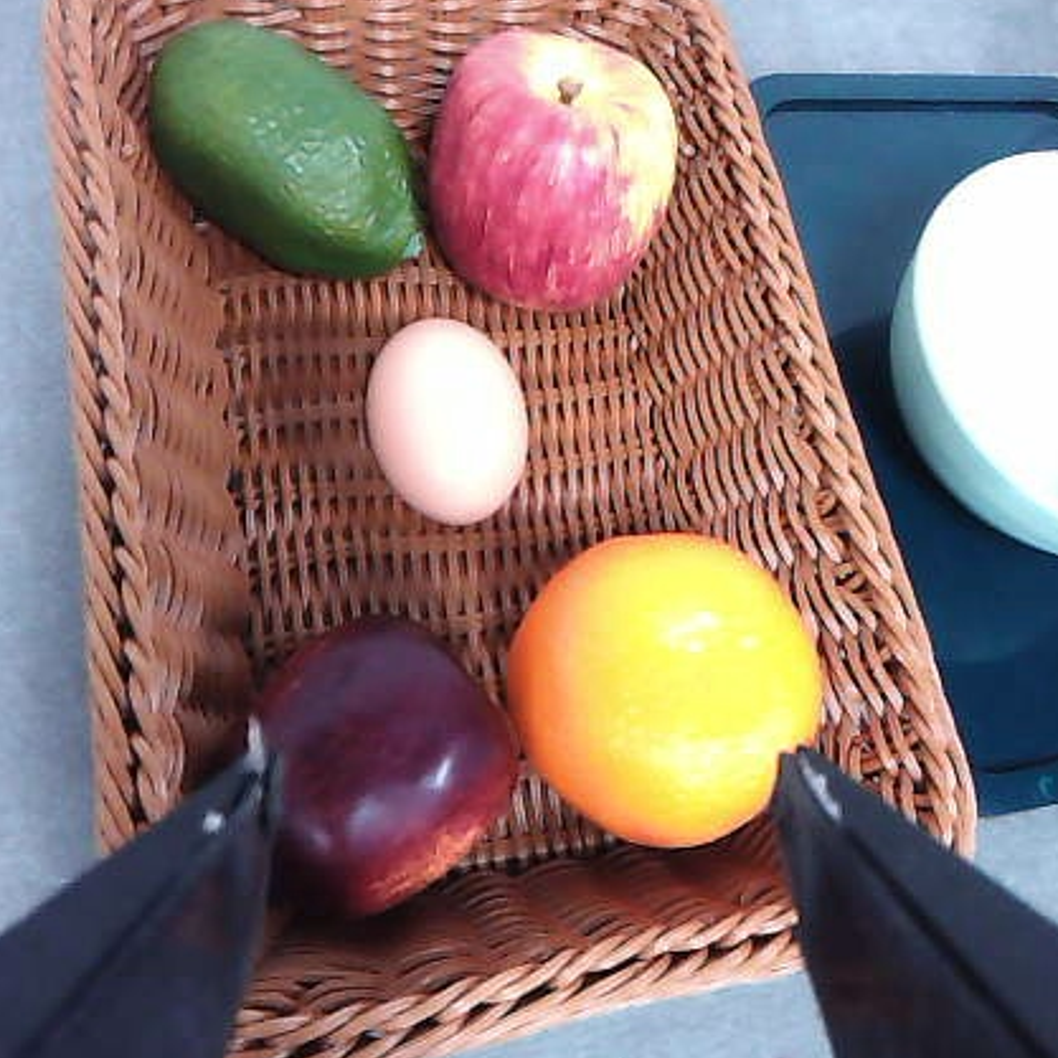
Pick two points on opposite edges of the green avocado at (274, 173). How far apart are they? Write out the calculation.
Actual size ≈ 5.5 cm
Endpoints: (232, 235), (343, 74)
Size in pixels = sqrt((343 - 232)^2 + (235 - 74)^2) = 196 px
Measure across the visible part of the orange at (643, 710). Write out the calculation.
Actual size ≈ 7.4 cm
Endpoints: (576, 808), (749, 558)
Size in pixels = sqrt((749 - 576)^2 + (808 - 558)^2) = 304 px
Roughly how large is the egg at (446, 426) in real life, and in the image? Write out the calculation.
Actual size ≈ 5.6 cm
Endpoints: (446, 320), (446, 523)
Size in pixels = 523 - 320 = 203 px
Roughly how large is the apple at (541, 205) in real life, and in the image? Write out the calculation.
Actual size ≈ 7.6 cm
Endpoints: (517, 302), (583, 38)
Size in pixels = sqrt((583 - 517)^2 + (302 - 38)^2) = 272 px
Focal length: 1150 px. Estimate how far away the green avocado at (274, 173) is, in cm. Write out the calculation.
Depth = focal length * actual size / size in pixels = 1150 * 5.5 / 196 = 32.3 cm
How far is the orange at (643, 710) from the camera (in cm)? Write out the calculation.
Depth = focal length * actual size / size in pixels = 1150 * 7.4 / 304 = 28.0 cm
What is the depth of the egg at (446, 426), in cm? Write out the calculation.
Depth = focal length * actual size / size in pixels = 1150 * 5.6 / 203 = 31.7 cm
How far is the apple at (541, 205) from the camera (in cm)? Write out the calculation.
Depth = focal length * actual size / size in pixels = 1150 * 7.6 / 272 = 32.1 cm
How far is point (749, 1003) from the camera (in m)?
0.315
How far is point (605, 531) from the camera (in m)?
0.346
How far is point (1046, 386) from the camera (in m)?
0.404
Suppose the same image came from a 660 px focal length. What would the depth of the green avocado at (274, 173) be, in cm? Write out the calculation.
Depth = focal length * actual size / size in pixels = 660 * 5.5 / 196 = 18.5 cm
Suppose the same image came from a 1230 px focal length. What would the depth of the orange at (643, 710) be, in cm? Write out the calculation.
Depth = focal length * actual size / size in pixels = 1230 * 7.4 / 304 = 29.9 cm
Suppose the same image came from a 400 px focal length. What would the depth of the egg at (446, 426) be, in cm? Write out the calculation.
Depth = focal length * actual size / size in pixels = 400 * 5.6 / 203 = 11.0 cm
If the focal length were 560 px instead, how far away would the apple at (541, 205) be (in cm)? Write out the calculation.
Depth = focal length * actual size / size in pixels = 560 * 7.6 / 272 = 15.6 cm
